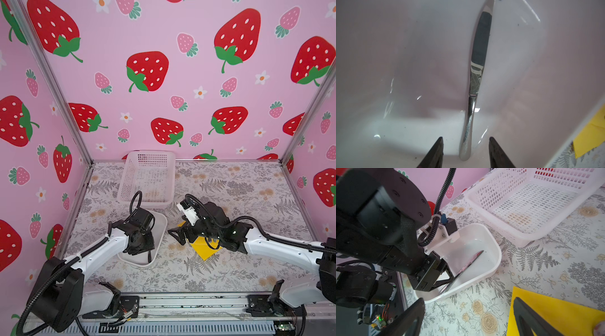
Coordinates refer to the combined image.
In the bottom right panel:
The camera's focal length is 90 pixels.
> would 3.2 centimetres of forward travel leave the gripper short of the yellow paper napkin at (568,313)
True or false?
true
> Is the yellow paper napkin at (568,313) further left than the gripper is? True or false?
false
